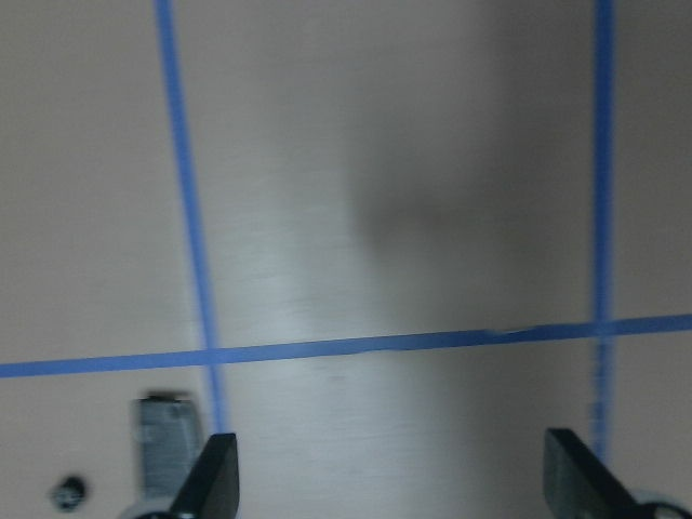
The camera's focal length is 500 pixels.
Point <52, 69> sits 0.302 metres from the camera.
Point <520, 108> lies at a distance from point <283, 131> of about 0.135 metres.
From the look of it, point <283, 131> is 0.295 metres from the camera.
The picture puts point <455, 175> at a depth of 0.290 metres.
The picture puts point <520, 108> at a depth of 0.280 metres.
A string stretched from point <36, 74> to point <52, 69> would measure 0.011 metres.
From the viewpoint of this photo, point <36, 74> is 0.303 metres away.
